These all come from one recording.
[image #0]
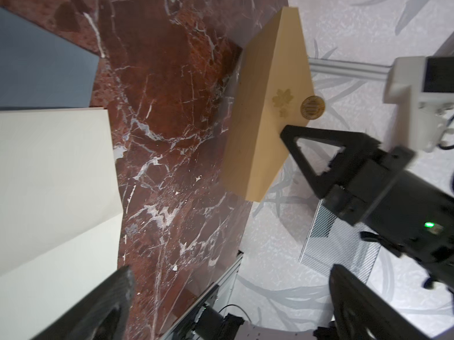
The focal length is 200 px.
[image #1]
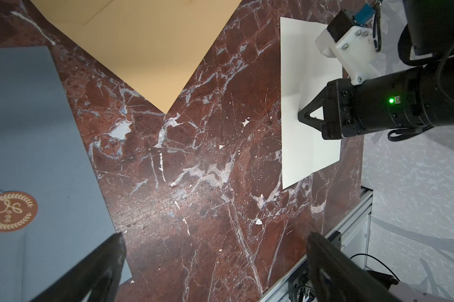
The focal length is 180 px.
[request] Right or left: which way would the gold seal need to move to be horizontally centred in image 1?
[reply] Right.
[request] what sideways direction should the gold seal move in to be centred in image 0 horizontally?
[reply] Left.
